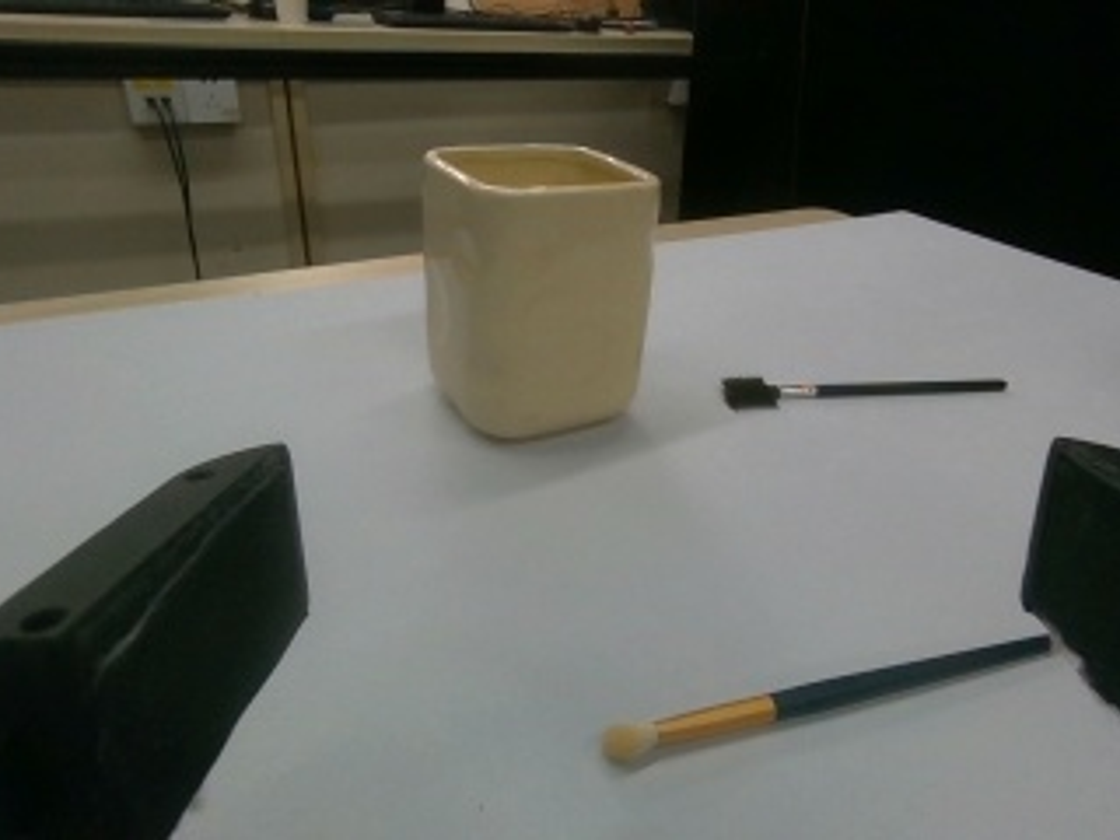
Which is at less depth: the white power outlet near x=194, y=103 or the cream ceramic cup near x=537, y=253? cream ceramic cup
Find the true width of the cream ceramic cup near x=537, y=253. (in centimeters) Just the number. 9.4
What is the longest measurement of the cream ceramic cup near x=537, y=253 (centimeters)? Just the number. 13.6
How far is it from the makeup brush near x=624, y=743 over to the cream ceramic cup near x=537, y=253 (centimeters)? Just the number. 17.3
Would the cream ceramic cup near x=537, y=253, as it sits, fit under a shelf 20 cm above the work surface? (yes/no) Yes.
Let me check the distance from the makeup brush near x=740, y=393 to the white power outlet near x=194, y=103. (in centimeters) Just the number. 127.3
